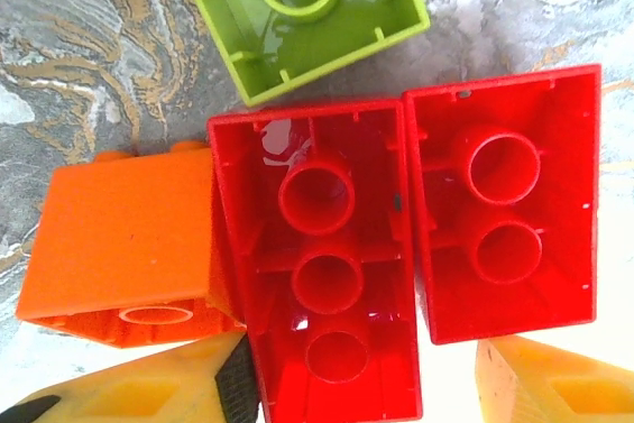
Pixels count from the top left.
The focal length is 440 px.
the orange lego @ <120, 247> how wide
3.2 cm
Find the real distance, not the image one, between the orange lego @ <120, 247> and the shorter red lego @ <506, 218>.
6.8 cm
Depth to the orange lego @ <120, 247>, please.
7.5 cm
